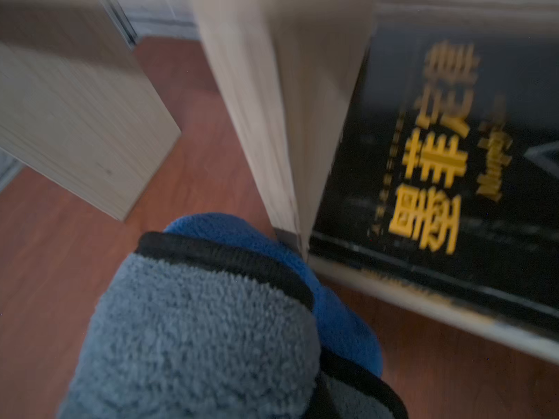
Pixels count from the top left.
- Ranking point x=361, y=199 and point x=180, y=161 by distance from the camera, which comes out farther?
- Point x=180, y=161 is more distant.
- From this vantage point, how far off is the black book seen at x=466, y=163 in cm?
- Maybe 11.3 cm.
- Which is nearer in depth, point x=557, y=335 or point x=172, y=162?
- Point x=557, y=335 is closest.
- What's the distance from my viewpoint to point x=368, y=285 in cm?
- About 11.3 cm from the camera.
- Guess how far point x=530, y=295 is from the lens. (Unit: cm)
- Looks like 9.1 cm.
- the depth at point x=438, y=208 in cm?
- Close to 10.8 cm.
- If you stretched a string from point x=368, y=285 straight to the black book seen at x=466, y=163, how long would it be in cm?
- Somewhere around 7.4 cm.
